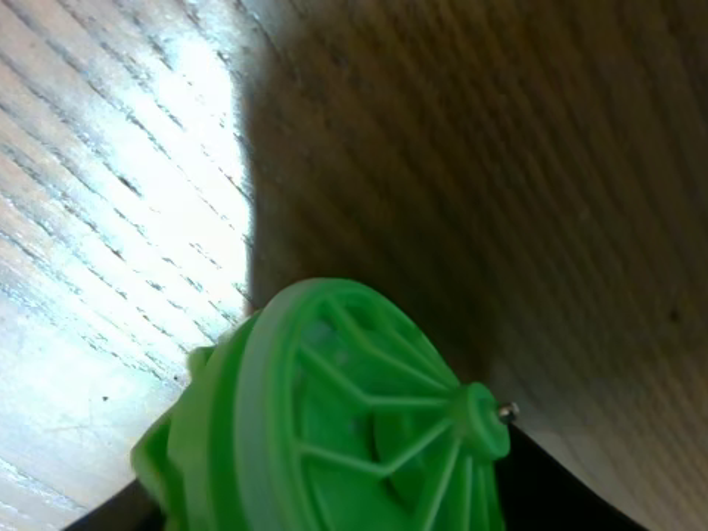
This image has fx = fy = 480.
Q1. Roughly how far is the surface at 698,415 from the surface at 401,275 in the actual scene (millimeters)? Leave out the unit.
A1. 69

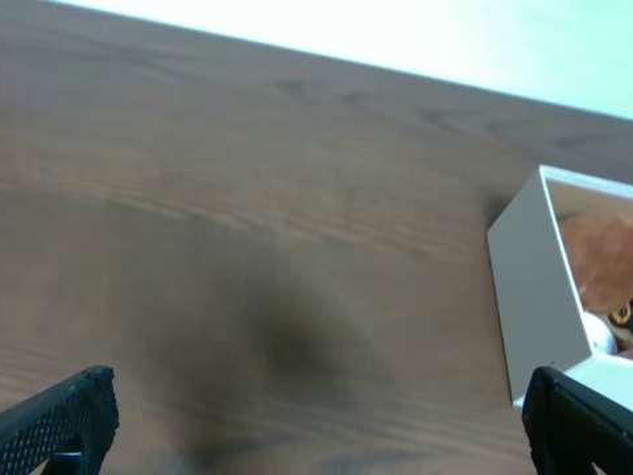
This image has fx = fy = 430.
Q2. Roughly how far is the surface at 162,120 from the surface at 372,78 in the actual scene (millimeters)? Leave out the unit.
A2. 301

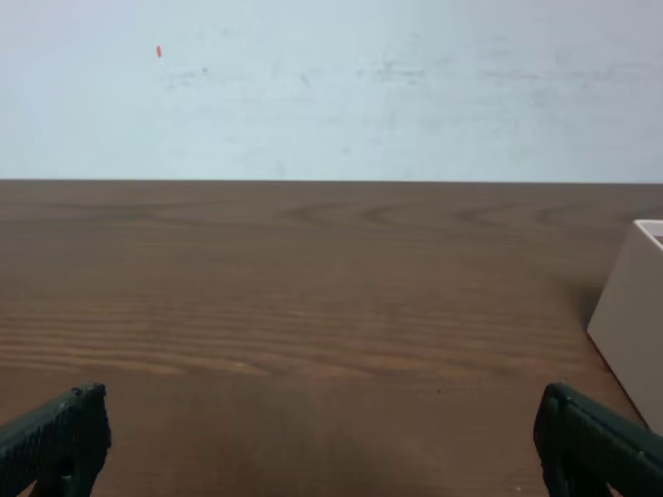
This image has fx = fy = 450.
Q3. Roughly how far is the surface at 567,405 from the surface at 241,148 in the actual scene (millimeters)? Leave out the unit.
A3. 545

